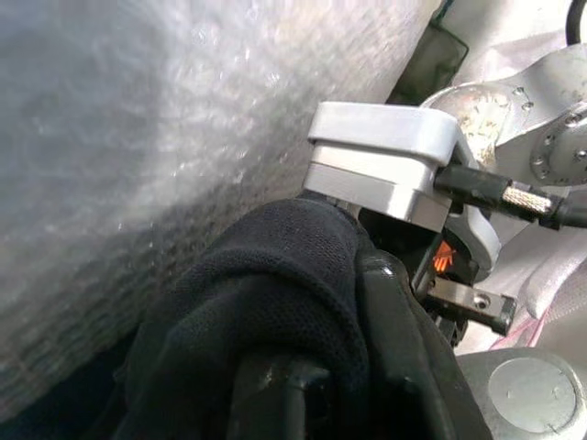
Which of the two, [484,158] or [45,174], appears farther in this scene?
[484,158]

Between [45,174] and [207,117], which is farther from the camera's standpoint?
[207,117]

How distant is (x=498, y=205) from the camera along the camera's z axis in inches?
3.63

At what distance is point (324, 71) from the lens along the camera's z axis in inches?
5.60

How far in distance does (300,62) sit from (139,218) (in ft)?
0.233

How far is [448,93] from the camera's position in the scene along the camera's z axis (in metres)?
0.182

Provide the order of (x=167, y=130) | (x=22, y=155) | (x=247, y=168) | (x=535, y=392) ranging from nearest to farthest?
(x=22, y=155)
(x=167, y=130)
(x=247, y=168)
(x=535, y=392)

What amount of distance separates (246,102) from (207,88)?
18 mm

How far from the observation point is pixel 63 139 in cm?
7.7

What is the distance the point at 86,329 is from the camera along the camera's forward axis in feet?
0.402

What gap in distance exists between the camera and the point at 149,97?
86 millimetres

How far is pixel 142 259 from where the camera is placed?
122 mm

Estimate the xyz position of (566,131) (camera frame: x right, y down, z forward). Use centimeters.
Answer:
(11.6, -3.8, 15.9)

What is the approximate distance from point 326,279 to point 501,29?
43.8 centimetres

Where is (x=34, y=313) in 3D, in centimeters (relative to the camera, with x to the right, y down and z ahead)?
(-6.9, 2.5, 9.8)

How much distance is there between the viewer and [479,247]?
6.38 inches

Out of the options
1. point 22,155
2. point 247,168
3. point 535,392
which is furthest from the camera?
point 535,392

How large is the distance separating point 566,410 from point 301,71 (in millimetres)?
261

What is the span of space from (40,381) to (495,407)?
25.3 cm

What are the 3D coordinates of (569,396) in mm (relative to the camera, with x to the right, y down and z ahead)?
(176, 114, 239)

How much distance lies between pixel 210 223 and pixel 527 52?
404 millimetres

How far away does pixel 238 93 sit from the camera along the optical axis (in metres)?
0.109

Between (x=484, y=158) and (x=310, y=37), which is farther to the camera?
(x=484, y=158)
